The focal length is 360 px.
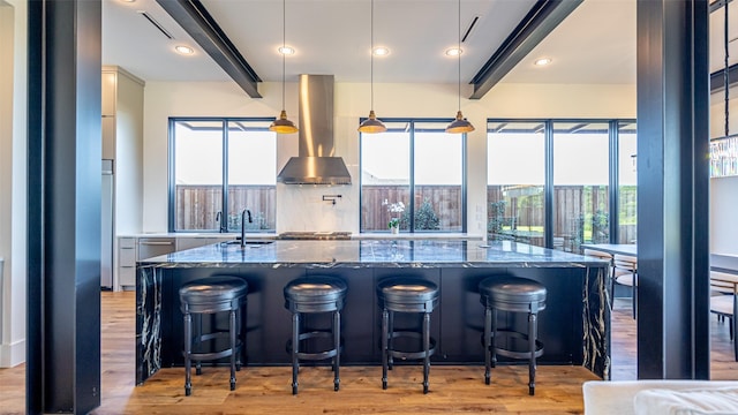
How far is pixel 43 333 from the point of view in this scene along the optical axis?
6.47 ft

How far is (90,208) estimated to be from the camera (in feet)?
6.81

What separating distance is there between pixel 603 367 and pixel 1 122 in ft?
15.6

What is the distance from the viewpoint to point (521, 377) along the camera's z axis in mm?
2561

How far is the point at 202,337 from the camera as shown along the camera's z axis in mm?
2588

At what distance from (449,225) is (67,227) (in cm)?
463

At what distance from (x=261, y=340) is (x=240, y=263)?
748 millimetres

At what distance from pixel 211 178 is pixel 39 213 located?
369 centimetres

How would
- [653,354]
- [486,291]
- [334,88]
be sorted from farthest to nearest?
[334,88], [486,291], [653,354]

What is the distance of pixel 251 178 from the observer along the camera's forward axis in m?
5.57

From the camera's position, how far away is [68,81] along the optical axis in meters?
1.99

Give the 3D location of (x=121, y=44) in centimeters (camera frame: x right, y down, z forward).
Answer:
(-283, -187, 409)

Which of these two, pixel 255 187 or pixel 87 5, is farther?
pixel 255 187

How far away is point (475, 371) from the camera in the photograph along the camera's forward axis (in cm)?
263

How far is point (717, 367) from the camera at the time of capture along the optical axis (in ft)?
9.11

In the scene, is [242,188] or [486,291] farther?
[242,188]

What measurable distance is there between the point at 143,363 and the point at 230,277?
81 cm

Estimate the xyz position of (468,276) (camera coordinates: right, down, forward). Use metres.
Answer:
(0.77, 0.53, 2.76)

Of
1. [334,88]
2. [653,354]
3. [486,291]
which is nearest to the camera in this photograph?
[653,354]

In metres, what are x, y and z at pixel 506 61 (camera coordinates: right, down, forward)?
(1.57, -1.66, 4.05)

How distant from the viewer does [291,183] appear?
5.17 meters

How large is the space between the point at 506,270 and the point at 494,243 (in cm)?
84

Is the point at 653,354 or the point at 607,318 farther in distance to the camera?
the point at 607,318
